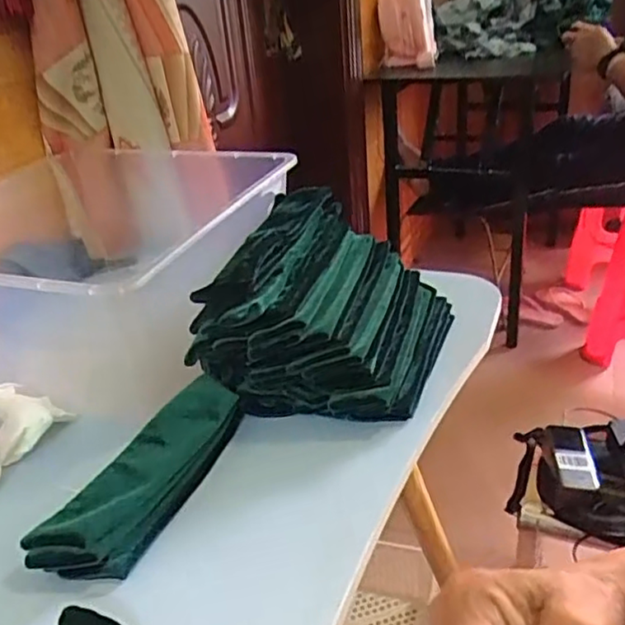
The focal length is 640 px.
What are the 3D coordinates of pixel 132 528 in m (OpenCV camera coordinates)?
(-0.114, 0.136, 0.407)

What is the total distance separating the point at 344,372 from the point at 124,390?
24.0cm

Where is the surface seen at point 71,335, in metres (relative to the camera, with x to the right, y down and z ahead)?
(-0.207, 0.020, 0.552)

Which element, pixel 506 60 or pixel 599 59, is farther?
pixel 506 60

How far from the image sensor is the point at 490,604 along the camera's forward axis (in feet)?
0.909

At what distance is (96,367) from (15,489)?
0.444 ft

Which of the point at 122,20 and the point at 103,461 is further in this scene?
the point at 122,20

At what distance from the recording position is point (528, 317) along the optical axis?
1.765m

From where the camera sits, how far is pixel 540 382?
1619 millimetres

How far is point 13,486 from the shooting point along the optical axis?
0.473 metres

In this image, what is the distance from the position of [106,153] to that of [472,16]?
1.337 m

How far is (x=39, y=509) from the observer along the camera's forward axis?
45.8 cm

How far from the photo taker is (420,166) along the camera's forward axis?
168.0 cm

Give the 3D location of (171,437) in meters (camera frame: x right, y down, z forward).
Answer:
(-0.101, 0.089, 0.459)

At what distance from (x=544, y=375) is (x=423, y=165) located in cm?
62.2

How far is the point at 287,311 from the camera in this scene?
47.7 centimetres

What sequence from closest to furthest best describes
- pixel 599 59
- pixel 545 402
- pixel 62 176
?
1. pixel 62 176
2. pixel 599 59
3. pixel 545 402

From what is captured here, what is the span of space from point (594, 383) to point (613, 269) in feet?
0.908

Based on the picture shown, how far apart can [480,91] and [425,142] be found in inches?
22.33

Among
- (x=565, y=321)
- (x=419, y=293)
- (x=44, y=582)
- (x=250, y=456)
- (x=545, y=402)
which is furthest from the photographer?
(x=565, y=321)

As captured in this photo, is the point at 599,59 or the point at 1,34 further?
the point at 599,59

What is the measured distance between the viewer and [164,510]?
0.427 meters

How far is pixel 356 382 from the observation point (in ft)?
1.589
